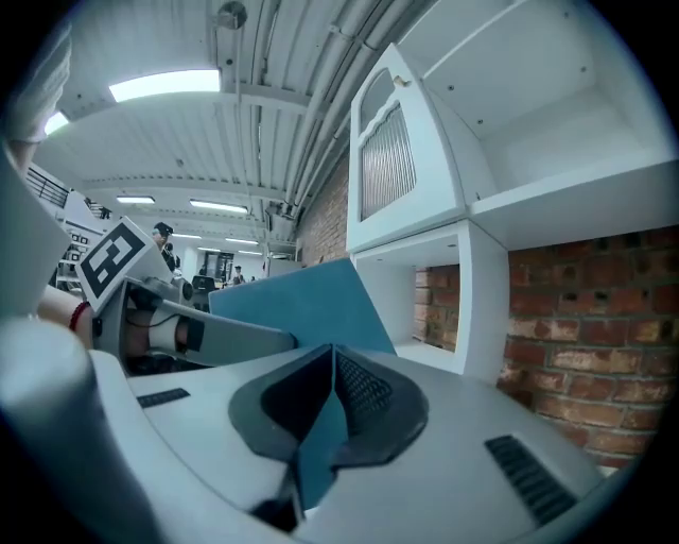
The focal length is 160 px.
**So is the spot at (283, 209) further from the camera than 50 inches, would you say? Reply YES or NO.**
YES

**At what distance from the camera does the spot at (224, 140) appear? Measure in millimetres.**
The depth is 1531 millimetres.

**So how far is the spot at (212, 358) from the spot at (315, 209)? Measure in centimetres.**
Straight line: 238.8 centimetres.

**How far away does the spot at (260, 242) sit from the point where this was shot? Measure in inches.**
Roughly 128.4 inches.

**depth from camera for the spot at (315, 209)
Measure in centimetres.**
Approximately 227.2 centimetres.

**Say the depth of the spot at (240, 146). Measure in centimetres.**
About 167.3 centimetres.

